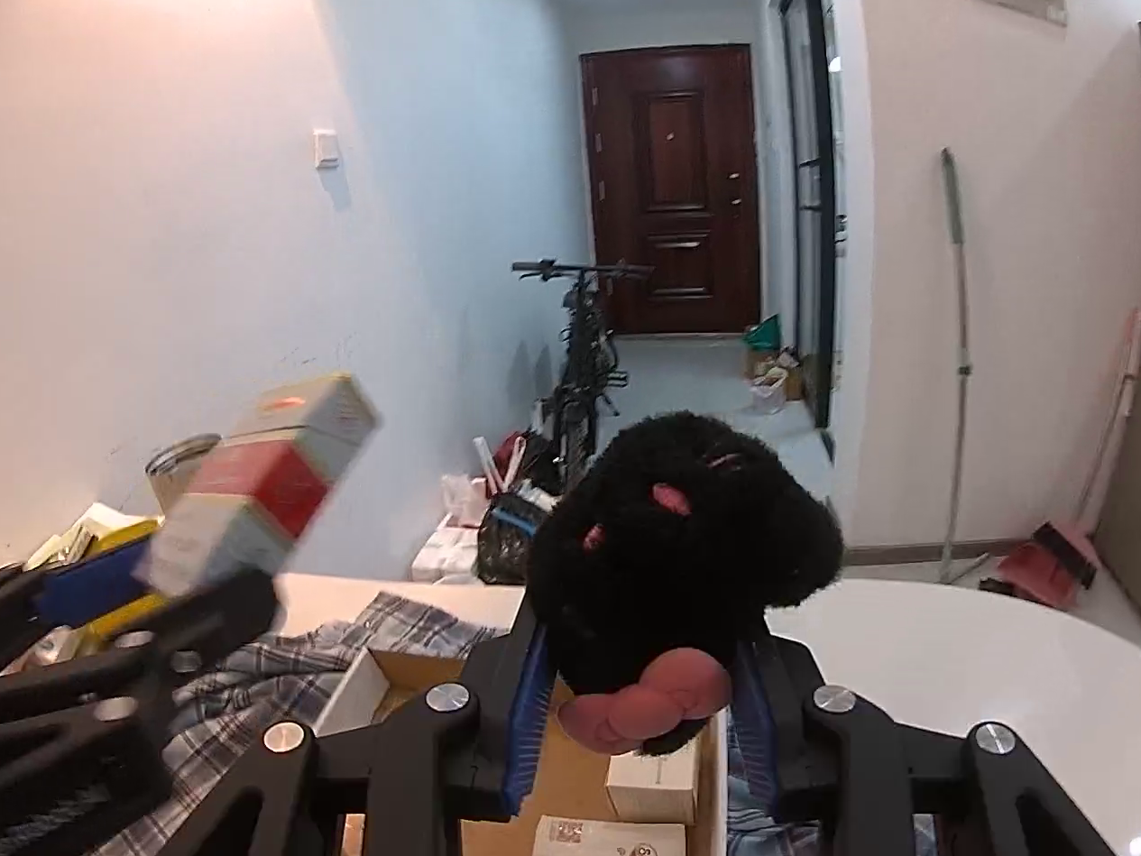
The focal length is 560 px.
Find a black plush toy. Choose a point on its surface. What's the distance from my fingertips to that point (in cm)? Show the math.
Where the fingertips would meet: at (636, 603), depth ≈ 12.9 cm
Black plush toy: at (686, 530), depth ≈ 9.6 cm
Ahead = object depth - fingertip depth = 9.6 - 12.9 = -3.3 cm
Right of the fingertips ≈ 0.8 cm
Down from the fingertips ≈ -2.2 cm
Straight-line distance = √(ahead² + right² + down²) = √((-3.3)² + 0.8² + (-2.2)²) = 4.0 cm
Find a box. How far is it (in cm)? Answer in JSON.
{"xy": [646, 786], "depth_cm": 22.9}
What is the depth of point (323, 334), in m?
1.106
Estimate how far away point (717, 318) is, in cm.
397.5
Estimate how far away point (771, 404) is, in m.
2.727
